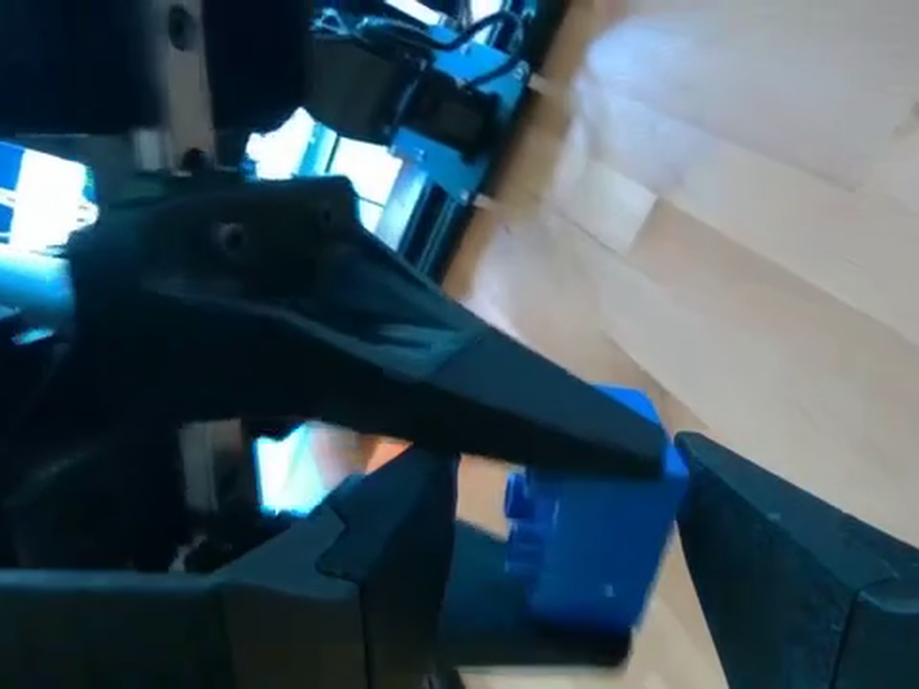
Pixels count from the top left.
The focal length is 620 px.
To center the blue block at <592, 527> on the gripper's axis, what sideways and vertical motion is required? Right by 0.4 centimeters and down by 0.9 centimeters.
